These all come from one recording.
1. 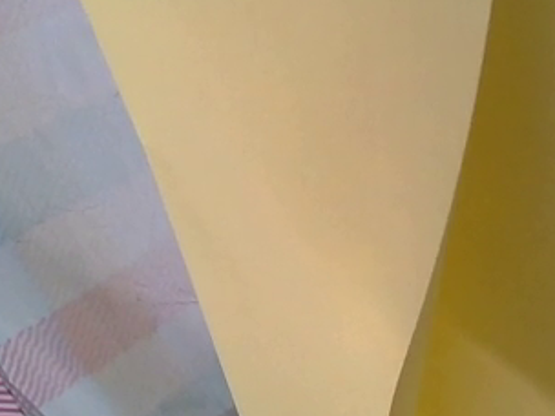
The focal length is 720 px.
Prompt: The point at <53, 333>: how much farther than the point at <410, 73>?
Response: Measured from the camera, the point at <53, 333> sits behind the point at <410, 73> by 11.6 inches.

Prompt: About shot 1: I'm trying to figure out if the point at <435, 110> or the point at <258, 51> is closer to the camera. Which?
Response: Between the point at <435, 110> and the point at <258, 51>, the one that comes first in depth is the point at <435, 110>.

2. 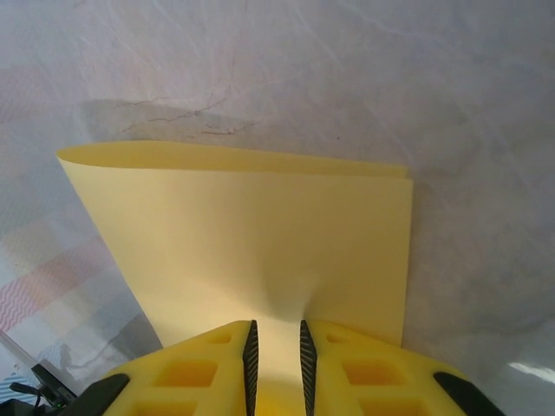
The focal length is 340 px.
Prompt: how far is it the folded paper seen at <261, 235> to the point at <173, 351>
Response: A straight line from the folded paper seen at <261, 235> to the point at <173, 351> would be 1.2 inches long.

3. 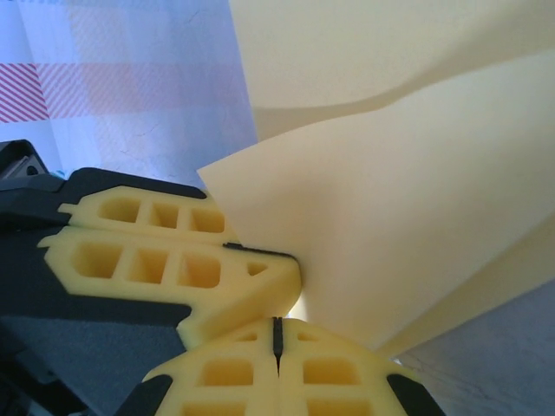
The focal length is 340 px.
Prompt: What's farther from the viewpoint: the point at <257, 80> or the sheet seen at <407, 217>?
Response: Measured from the camera, the farther of the point at <257, 80> and the sheet seen at <407, 217> is the point at <257, 80>.

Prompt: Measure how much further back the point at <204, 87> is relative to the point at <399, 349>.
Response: Taking the point at <399, 349> as the reference, the point at <204, 87> is farther away by 1.7 inches.

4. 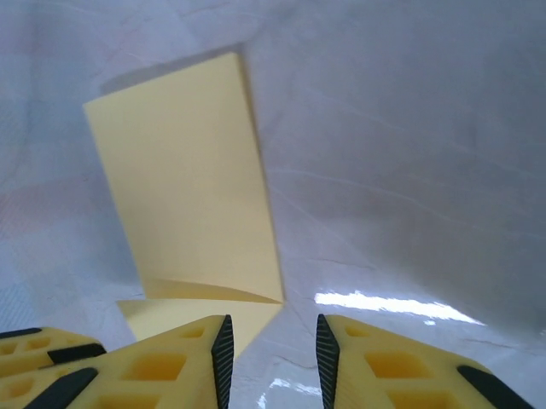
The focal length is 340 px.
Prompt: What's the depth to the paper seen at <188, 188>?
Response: The estimated depth of the paper seen at <188, 188> from the camera is 6.0 inches.

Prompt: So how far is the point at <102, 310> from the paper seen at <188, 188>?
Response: Straight-line distance, the point at <102, 310> to the paper seen at <188, 188>: 6.4 inches.

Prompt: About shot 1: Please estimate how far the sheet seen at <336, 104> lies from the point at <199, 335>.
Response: The Euclidean distance from the sheet seen at <336, 104> to the point at <199, 335> measures 4.7 inches.

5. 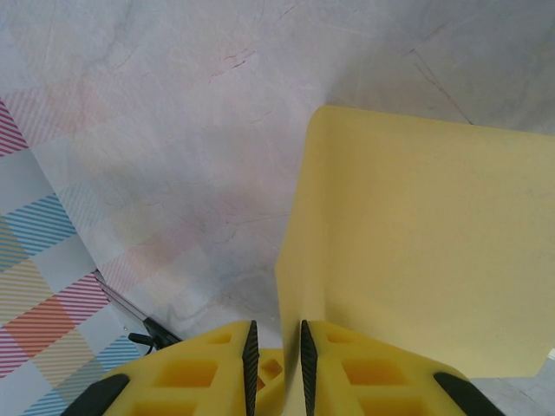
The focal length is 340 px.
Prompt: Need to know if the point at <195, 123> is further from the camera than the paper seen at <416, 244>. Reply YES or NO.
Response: YES

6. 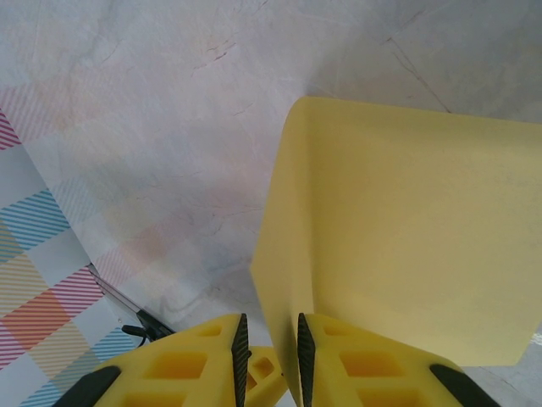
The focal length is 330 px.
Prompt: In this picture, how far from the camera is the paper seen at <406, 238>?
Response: The camera is separated from the paper seen at <406, 238> by 5.2 inches.

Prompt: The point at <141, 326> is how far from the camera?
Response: From where the picture was taken, the point at <141, 326> is about 23.5 inches away.

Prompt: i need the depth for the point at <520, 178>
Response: The point at <520, 178> sits 3.9 inches from the camera.

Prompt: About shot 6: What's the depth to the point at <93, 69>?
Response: The point at <93, 69> sits 9.6 inches from the camera.

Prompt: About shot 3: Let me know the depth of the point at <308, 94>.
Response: The distance between the lens and the point at <308, 94> is 3.3 inches.

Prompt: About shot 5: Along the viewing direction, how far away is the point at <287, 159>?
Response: The point at <287, 159> has a depth from the camera of 6.6 inches.

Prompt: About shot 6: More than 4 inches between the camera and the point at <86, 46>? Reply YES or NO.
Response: YES

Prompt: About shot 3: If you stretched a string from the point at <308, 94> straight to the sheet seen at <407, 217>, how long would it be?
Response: Straight-line distance, the point at <308, 94> to the sheet seen at <407, 217>: 1.5 inches.

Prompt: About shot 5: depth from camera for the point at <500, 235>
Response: The distance from the camera to the point at <500, 235> is 4.6 inches.

